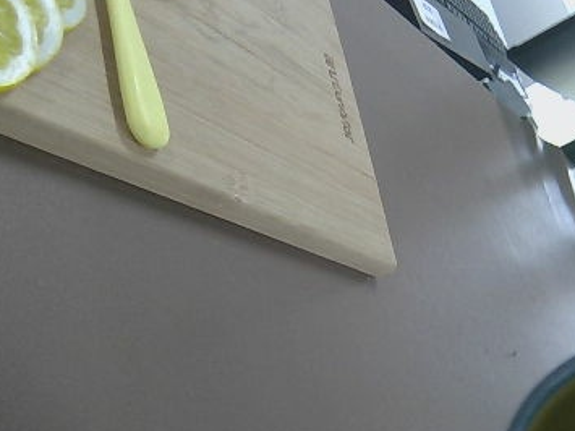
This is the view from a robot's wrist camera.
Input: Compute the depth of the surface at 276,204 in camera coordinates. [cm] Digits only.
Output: 38.6
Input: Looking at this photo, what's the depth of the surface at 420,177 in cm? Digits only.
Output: 60.7
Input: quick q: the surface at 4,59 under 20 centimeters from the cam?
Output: no
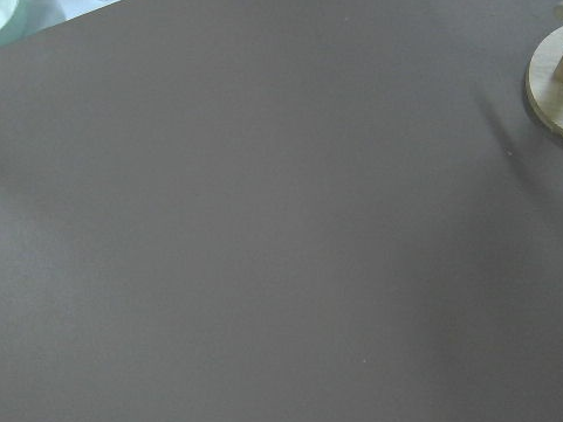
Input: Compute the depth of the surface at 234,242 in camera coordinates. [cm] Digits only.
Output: 49.3
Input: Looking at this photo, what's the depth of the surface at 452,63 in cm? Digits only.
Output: 52.6
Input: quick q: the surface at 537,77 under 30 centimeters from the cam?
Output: no
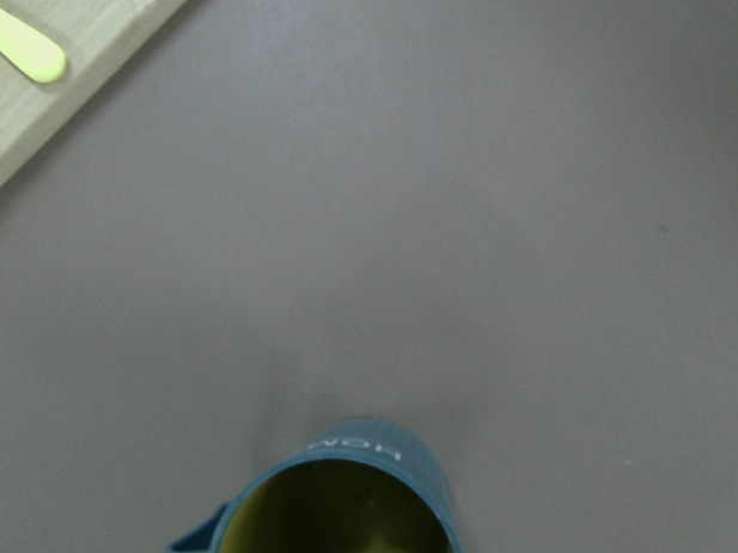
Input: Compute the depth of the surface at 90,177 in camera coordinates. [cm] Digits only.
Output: 30.3
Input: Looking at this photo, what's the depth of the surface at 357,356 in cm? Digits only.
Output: 27.6
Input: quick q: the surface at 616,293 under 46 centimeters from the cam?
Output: yes
